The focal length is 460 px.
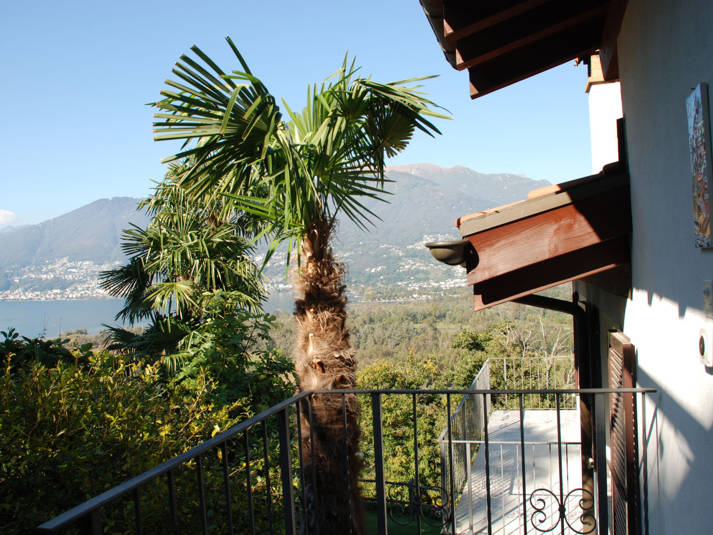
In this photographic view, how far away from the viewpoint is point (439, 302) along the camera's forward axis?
179 feet

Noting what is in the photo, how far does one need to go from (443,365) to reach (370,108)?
2308 centimetres

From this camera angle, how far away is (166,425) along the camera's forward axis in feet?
11.9

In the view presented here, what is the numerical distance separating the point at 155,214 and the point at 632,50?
360 inches

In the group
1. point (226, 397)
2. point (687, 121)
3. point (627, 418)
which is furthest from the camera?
point (226, 397)

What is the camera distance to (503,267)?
2.92m

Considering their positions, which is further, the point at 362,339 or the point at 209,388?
the point at 362,339

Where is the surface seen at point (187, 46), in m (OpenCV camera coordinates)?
(-1.15, -1.51, 3.15)

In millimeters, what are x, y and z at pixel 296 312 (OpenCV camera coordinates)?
(-548, 417, 4242)

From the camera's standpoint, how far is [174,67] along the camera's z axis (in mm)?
3213

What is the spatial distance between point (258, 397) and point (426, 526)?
4799mm

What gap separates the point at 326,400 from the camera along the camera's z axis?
409 centimetres

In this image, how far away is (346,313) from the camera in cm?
427

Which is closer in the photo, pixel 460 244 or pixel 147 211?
pixel 460 244

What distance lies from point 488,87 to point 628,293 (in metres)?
1.77

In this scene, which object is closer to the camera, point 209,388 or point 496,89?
point 496,89

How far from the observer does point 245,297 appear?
28.4ft

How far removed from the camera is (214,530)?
361 centimetres

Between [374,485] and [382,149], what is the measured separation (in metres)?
12.5

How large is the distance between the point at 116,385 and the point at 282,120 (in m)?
2.56

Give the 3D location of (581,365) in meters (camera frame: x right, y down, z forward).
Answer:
(2.35, 1.02, 4.82)

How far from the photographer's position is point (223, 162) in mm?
3740

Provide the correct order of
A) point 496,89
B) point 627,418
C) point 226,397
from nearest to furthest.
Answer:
point 627,418 < point 496,89 < point 226,397
